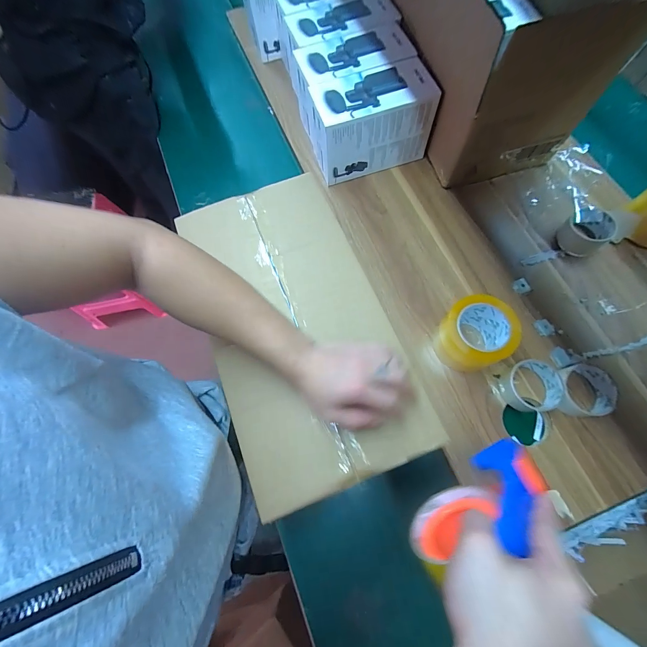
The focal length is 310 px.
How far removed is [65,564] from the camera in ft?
0.51

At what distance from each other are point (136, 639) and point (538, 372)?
1.952 feet

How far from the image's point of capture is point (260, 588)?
0.84m

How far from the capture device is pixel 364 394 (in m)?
0.35

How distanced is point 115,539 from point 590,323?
0.75 metres

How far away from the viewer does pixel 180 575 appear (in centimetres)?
24.6

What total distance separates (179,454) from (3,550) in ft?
0.47

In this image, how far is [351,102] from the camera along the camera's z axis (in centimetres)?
59.7

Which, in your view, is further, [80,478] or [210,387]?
[210,387]

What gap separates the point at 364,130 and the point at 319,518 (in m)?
0.71

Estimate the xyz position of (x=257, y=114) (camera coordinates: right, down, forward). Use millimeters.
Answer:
(-234, -740, 1107)

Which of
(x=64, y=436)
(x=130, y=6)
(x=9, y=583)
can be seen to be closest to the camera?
(x=9, y=583)

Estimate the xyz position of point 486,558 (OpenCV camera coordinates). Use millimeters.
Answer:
(108, 155, 207)

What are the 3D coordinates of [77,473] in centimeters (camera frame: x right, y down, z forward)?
(-13.6, 8.3, 17.3)

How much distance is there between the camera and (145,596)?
7.13 inches

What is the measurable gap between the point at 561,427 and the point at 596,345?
0.17 meters

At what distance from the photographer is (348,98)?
1.958 ft

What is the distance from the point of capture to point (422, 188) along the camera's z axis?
70.3 cm

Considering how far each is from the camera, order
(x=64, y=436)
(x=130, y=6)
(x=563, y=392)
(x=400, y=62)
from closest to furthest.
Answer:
(x=64, y=436) < (x=563, y=392) < (x=400, y=62) < (x=130, y=6)

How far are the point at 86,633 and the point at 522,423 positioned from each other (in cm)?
62.7

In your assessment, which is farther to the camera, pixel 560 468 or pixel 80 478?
pixel 560 468

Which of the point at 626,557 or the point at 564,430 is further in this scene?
the point at 626,557

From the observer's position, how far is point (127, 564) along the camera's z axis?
0.18 m
